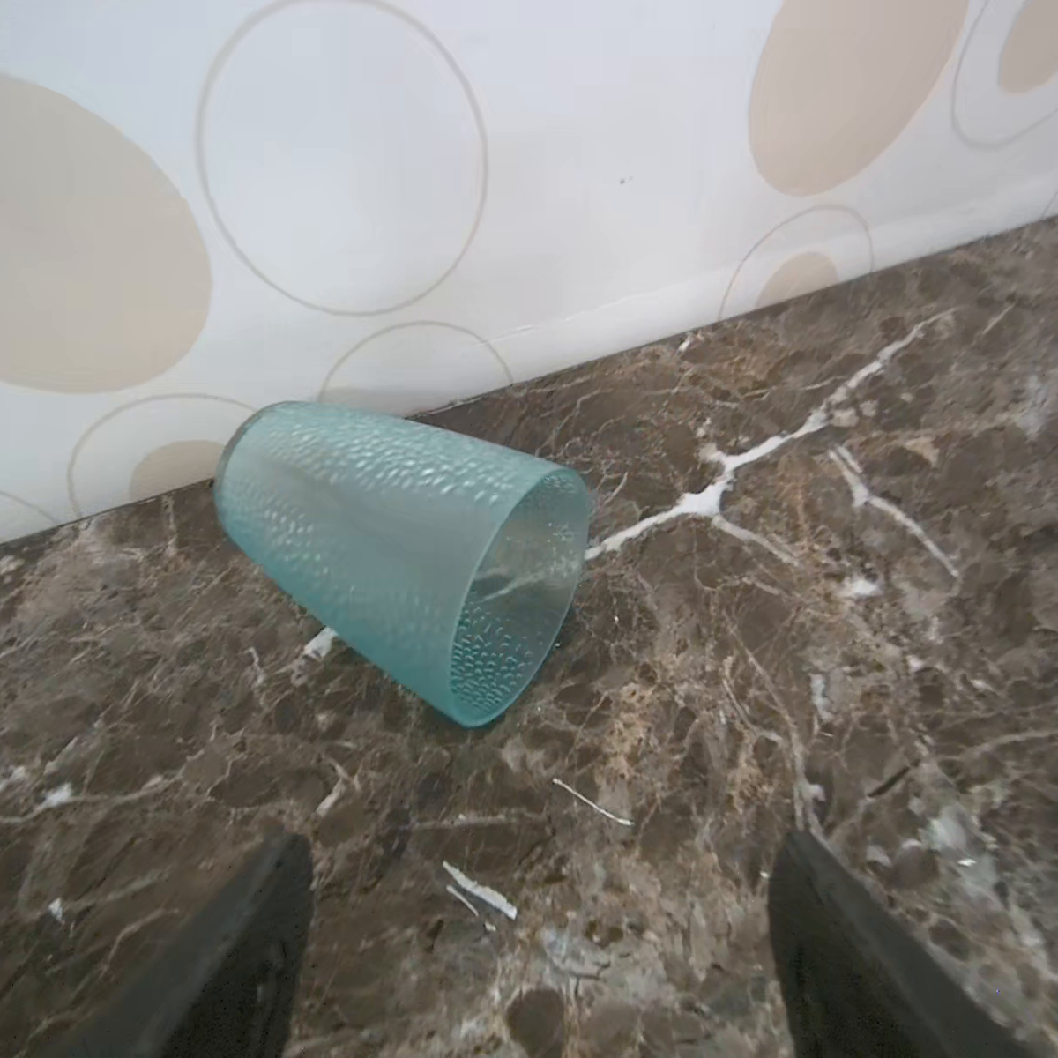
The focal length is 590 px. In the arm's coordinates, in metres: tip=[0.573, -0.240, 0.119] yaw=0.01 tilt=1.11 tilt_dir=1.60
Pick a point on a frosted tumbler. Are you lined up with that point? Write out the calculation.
Frosted tumbler: pixel (419, 531)
Where the gripper would land if lowered straight down: (553, 925)
Gap right in the picture: about -0.034 m
Gap up in the picture: about 0.079 m
Picture right, in the arm's axes = (cos(yaw), sin(yaw)) = (cos(0.01), sin(0.01)) = (1.000, 0.010)
Picture up, in the arm's axes = (-sin(yaw), cos(yaw)) = (-0.010, 1.000)
Move = gap right * picture right + gap up * picture up = -0.034 * (1.000, 0.010) + 0.079 * (-0.010, 1.000) = (-0.035, 0.079) m
Goal = tip + move = (0.573, -0.240) + (-0.035, 0.079) = (0.538, -0.161) m
Length of the move = sqrt((-0.035)^2 + 0.079^2) = 0.086 m
Lined up (within 0.02 m)? 0.086 >= 0.02, so no
